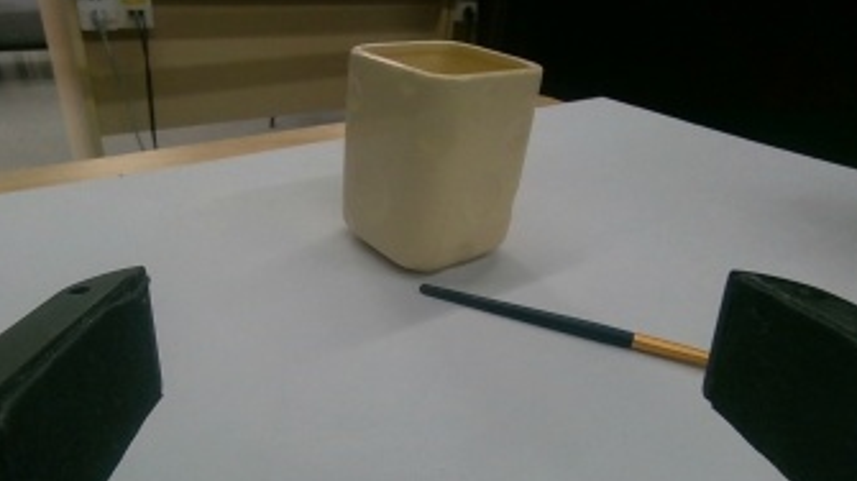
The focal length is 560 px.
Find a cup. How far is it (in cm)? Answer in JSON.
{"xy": [438, 93], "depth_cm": 25.9}
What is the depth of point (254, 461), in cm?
20.4
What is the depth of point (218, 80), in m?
1.610
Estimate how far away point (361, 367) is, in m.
0.252
